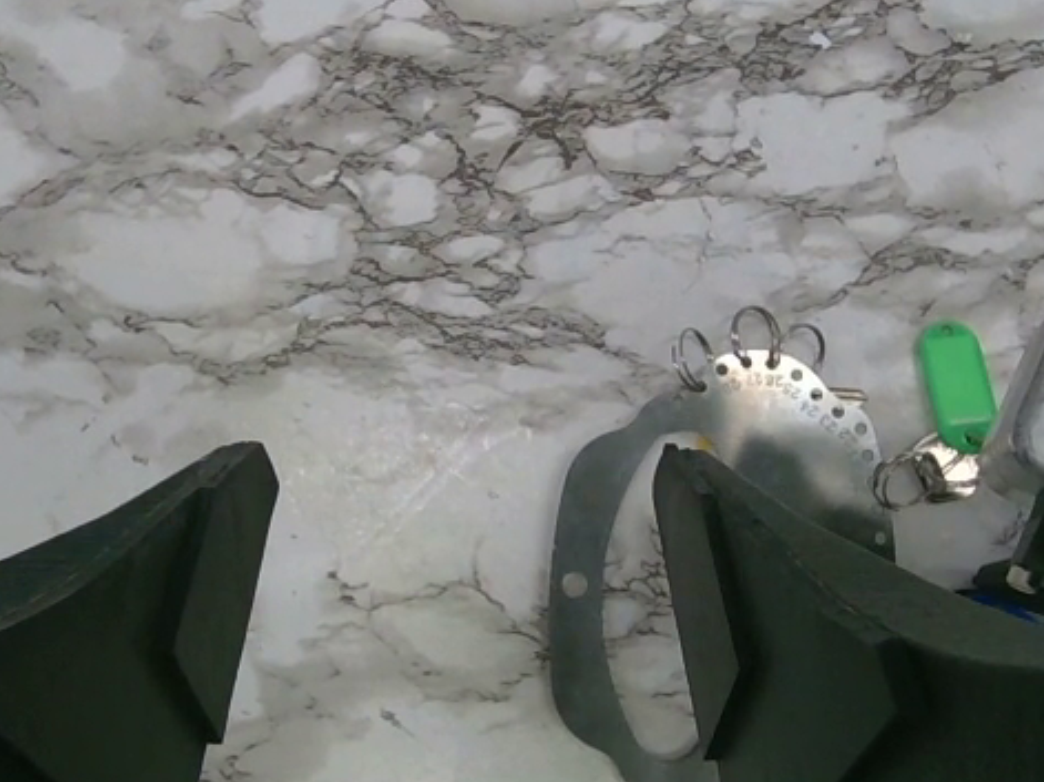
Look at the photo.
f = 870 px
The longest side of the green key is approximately 4.8 centimetres.
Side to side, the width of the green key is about 2.1 centimetres.
